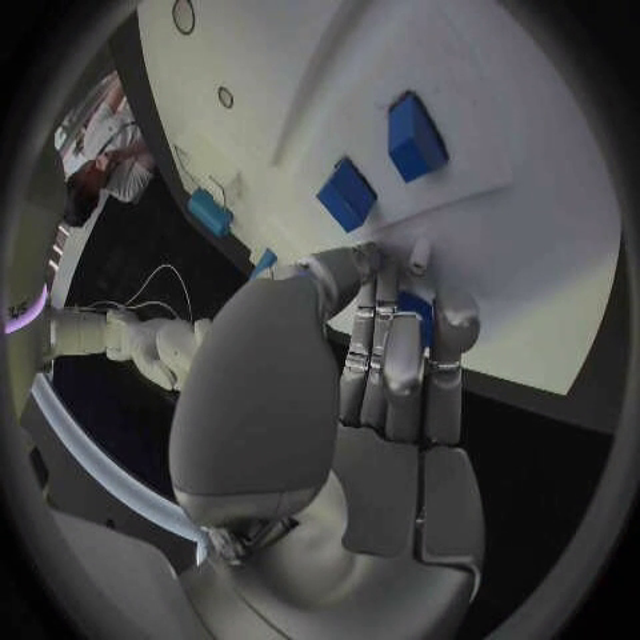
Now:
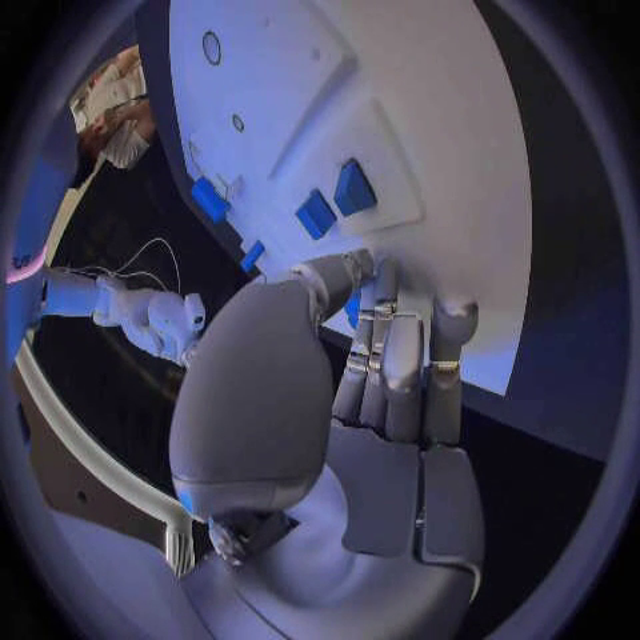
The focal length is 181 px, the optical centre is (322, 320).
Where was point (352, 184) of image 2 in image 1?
[414, 129]
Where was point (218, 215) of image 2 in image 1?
[221, 228]
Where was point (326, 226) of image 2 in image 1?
[364, 207]
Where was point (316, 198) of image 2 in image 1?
[347, 169]
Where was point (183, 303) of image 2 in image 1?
[193, 330]
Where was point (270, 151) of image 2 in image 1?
[271, 120]
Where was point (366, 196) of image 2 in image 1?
[434, 148]
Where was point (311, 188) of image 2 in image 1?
[336, 159]
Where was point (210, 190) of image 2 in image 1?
[208, 201]
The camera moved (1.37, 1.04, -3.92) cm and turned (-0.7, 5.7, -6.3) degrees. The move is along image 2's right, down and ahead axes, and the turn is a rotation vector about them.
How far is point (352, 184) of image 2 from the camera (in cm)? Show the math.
Same point in image 1: (414, 129)
Lens distortion: too large to triangulate
Depth ≈ 7.8 cm
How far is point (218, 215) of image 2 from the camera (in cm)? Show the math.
Same point in image 1: (221, 228)
Lens distortion: too large to triangulate
Depth ≈ 22.9 cm
